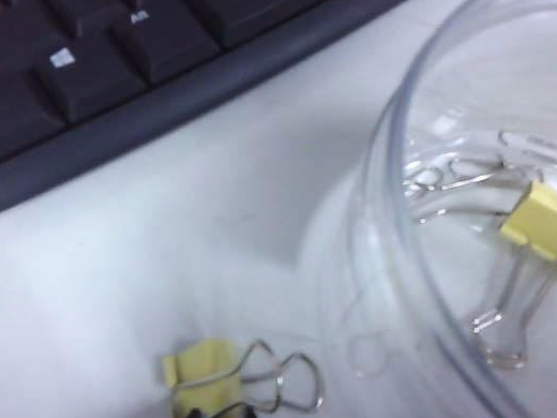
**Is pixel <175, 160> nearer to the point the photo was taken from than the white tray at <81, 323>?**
No

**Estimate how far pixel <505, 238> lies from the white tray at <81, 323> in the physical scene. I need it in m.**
0.114 m

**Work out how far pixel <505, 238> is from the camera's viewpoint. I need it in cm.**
13.5 cm

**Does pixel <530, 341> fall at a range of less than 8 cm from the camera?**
No

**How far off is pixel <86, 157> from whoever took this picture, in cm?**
12.8 cm

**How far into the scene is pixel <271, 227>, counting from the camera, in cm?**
13.4 cm

